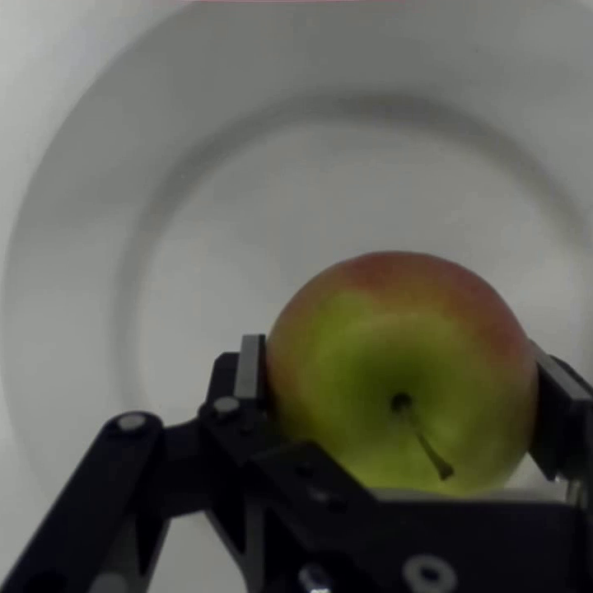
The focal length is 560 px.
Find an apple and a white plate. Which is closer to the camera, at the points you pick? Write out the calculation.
Apple: pixel (402, 365), depth ≈ 13.0 cm
White plate: pixel (296, 134), depth ≈ 20.2 cm
Comparison: 13.0 < 20.2
Answer: apple
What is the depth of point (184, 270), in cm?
21.4
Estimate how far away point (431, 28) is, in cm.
18.0
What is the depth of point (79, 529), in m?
0.086
